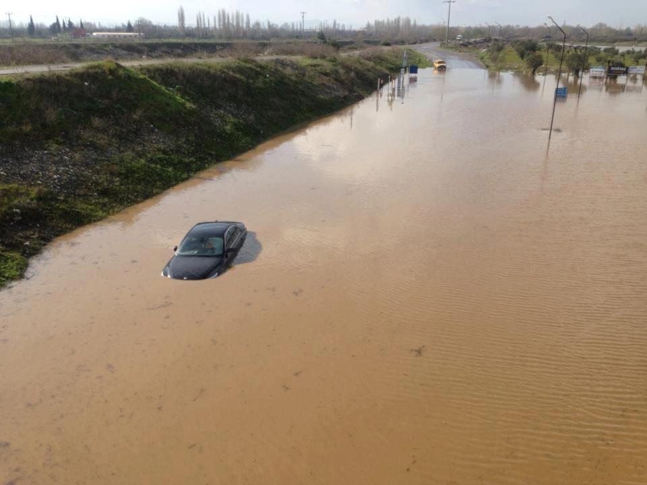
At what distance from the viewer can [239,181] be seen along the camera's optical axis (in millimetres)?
22578

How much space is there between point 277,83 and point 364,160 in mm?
17362

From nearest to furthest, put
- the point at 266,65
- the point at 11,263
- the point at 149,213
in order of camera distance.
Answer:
the point at 11,263 → the point at 149,213 → the point at 266,65

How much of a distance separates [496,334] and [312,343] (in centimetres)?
440

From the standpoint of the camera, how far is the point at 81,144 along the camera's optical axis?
21812 millimetres

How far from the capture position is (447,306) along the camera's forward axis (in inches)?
487

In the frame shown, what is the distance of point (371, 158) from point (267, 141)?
8010mm

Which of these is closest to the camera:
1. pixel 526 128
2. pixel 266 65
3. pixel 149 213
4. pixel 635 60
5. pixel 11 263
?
pixel 11 263

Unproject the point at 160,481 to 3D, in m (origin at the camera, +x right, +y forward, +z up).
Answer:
(-2.66, 7.69, -3.90)

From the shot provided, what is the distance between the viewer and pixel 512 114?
135ft

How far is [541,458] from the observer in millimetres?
8023

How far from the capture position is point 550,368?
10.1 m

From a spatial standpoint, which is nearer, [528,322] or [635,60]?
[528,322]

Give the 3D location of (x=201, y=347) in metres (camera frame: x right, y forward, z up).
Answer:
(-2.79, 10.72, -2.40)

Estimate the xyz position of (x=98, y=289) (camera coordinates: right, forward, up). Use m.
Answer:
(-6.19, 12.91, -1.30)

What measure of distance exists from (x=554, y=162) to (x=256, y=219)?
17459mm

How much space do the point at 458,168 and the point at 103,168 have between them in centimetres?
1740

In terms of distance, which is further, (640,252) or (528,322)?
(640,252)

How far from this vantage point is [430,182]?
886 inches

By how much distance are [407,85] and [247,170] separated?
46.2 metres

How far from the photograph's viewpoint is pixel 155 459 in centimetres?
804

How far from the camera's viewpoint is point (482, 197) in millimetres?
20453

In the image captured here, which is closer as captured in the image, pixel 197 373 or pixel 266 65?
pixel 197 373
